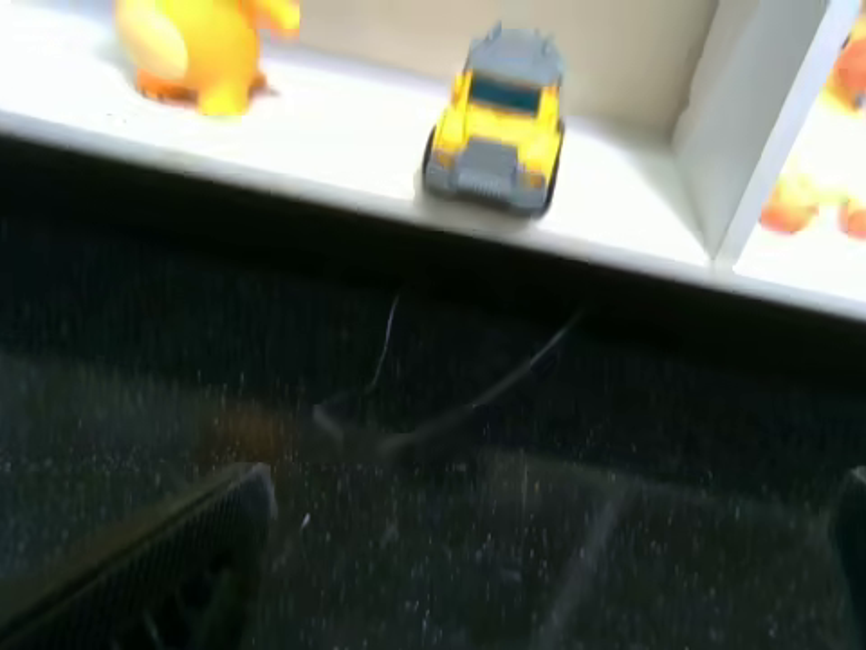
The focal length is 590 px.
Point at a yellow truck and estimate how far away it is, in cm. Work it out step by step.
Location: (497, 136)
Edge pixels: (450, 104), (564, 130)
Span in pixels = √((564 - 450)² + (130 - 104)²) = 117 px
True span ≈ 5.3 cm
Distance = focal length × true span / span in pixels = 590 × 5.3 / 117 = 26.7 cm
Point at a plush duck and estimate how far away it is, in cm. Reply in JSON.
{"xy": [192, 44], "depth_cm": 27.9}
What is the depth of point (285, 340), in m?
0.326
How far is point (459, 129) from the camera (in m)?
0.255
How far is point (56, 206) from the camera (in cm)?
37.9
